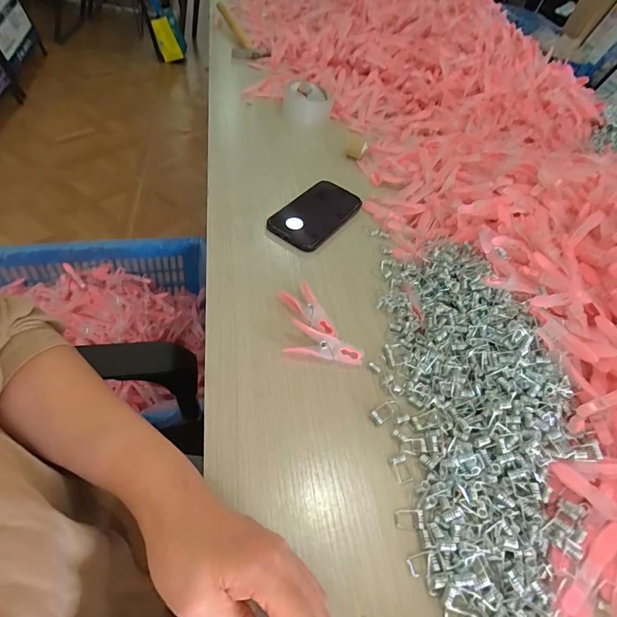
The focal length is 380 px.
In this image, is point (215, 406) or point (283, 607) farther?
point (215, 406)

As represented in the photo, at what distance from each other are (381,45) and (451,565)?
3.397 ft

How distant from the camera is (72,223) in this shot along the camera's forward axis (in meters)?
1.460

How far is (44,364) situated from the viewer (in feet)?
0.928

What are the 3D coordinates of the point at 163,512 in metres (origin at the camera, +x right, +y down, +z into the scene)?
(-0.087, 0.123, 0.229)

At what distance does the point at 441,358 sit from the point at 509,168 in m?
0.369

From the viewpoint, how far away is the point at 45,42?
79.92 inches

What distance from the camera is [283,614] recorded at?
7.85 inches

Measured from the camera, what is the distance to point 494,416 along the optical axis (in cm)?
35.2

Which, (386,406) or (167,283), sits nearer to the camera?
(386,406)

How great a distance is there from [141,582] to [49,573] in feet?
0.479

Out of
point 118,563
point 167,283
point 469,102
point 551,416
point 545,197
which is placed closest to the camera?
point 118,563

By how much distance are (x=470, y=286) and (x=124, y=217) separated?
1582 millimetres

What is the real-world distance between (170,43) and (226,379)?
2529mm

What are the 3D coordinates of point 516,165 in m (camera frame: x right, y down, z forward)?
(0.320, -0.220, 0.587)

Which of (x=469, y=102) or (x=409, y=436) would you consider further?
(x=469, y=102)

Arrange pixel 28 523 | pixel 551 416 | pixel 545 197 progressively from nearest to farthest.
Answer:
1. pixel 28 523
2. pixel 551 416
3. pixel 545 197

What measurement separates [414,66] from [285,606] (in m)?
0.997

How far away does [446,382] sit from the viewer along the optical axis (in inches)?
15.05

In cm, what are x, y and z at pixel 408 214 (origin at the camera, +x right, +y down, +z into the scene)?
(15.0, -14.2, 57.7)

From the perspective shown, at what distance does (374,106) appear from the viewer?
0.816 m

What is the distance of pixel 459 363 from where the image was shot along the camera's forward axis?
39.0 centimetres

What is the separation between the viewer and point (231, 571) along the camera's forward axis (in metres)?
0.207
